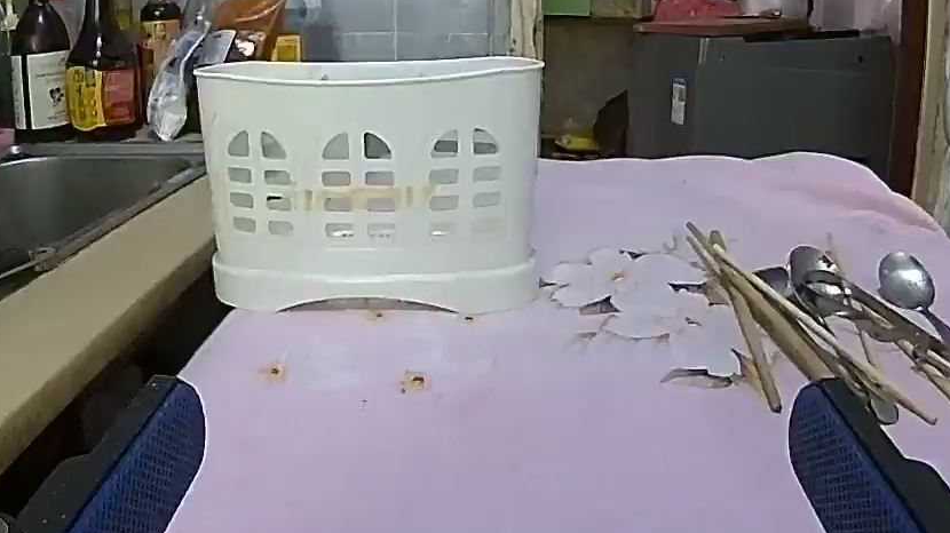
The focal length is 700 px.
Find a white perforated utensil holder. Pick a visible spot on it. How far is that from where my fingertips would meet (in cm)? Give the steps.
Where the fingertips would meet: pixel (489, 365), depth ≈ 13.1 cm
White perforated utensil holder: pixel (349, 177), depth ≈ 34.0 cm
Ahead = object depth − fingertip depth = 34.0 − 13.1 = 20.9 cm
Right of the fingertips ≈ -6.9 cm
Down from the fingertips ≈ -3.7 cm
Distance = √(ahead² + right² + down²) = √(20.9² + (-6.9)² + (-3.7)²) = 22.3 cm
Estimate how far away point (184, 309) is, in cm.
39.4
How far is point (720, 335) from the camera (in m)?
0.323
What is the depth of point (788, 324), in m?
0.324
